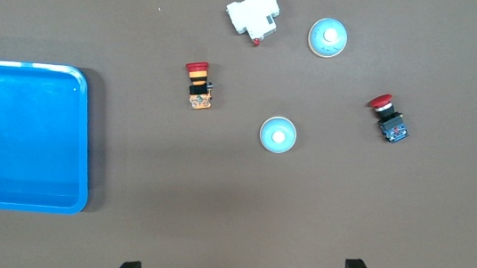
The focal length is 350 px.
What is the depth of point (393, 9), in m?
0.575
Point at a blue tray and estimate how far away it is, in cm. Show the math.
Pixel: (34, 113)
Endpoints: (33, 63), (33, 210)
Size in the image = 210 - 63 = 147 px
True size ≈ 25.7 cm
Depth = focal length · true size / size in the image = 350 · 25.7 / 147 = 61.2 cm
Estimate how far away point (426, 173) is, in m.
0.612
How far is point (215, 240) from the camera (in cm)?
64.4
